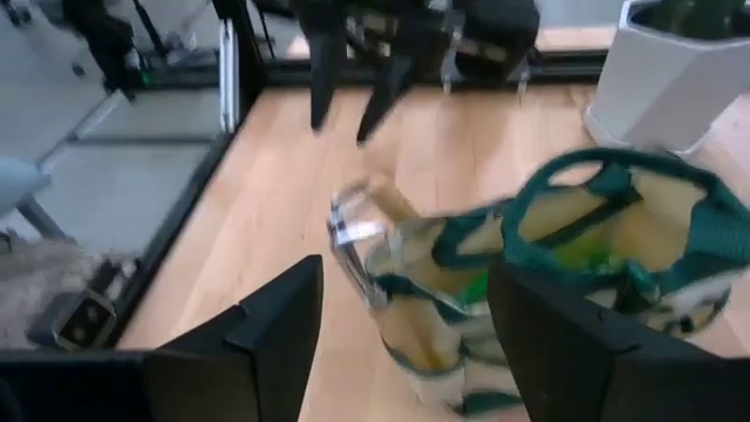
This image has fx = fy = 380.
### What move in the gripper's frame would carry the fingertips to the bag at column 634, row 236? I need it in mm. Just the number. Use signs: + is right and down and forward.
[152, 43, 118]

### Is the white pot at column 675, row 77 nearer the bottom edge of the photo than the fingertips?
Nope

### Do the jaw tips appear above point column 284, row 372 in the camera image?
Yep

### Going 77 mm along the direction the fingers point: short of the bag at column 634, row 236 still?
Yep

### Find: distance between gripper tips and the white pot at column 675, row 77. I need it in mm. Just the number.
386

